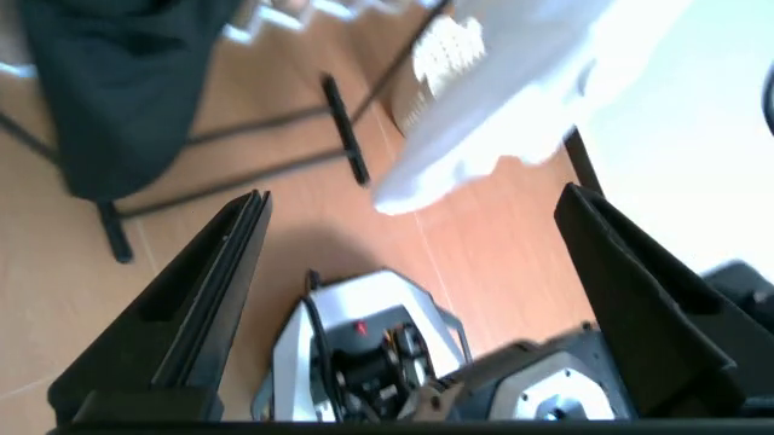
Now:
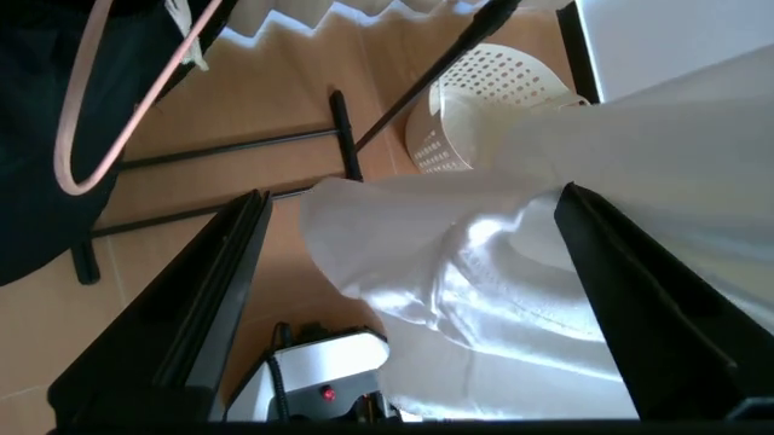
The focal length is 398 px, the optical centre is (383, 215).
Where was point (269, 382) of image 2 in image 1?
[307, 320]
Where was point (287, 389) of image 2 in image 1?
[325, 325]
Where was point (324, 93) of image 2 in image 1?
[317, 78]
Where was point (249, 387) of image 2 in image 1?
[291, 325]
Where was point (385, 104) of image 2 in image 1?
[370, 84]
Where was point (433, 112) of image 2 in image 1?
[419, 77]
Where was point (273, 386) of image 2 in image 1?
[312, 323]
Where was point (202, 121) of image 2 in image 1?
[211, 108]
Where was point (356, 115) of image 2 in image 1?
[347, 95]
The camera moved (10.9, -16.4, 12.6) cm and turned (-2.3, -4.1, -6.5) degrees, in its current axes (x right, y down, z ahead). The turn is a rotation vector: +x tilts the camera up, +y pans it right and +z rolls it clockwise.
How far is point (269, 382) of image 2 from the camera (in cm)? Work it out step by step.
In image 1: (307, 320)
Lens distortion: small
Without the rotation = (307, 320) rotated by (2.3, 4.1, 6.5) degrees = (326, 295)
Parallax in y = 295 − 382 = -87 px
Pixels from centre = 295 − 215 = 80 px
Depth = (focal length × move down − pixels from centre × move ahead) ÷ parallax = (398 × (-16.4) − 80 × 12.6) ÷ (-87) = (-6527.2 − 1008) ÷ (-87) = -7535.2 ÷ (-87) = 86.6 cm
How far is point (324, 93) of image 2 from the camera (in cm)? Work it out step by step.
In image 1: (317, 78)
Lens distortion: small
Without the rotation = (317, 78) rotated by (2.3, 4.1, 6.5) degrees = (362, 56)
Parallax in x = 362 − 324 = 38 px
Pixels from centre = 362 − 383 = -21 px
Depth = (focal length × move right − pixels from centre × move ahead) ÷ parallax = (398 × 10.9 − (-21) × 12.6) ÷ 38 = (4338.2 − (-264.6)) ÷ 38 = 4602.8 ÷ 38 = 121.1 cm
